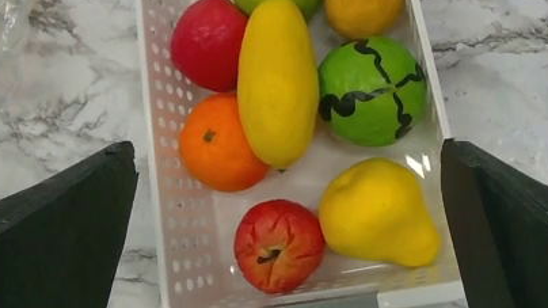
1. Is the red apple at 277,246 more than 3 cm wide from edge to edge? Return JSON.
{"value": true}
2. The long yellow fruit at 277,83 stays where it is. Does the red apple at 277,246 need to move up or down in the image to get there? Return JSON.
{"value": "up"}
